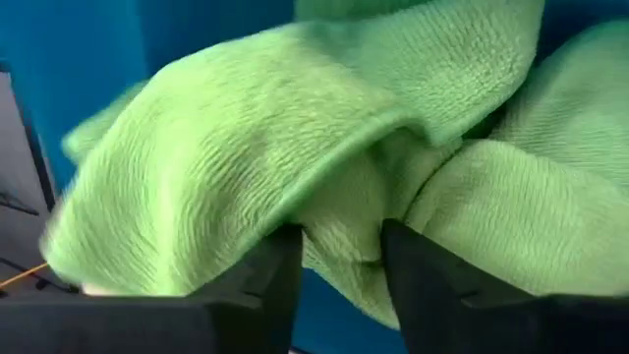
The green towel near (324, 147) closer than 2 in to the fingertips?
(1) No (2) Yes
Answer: 2
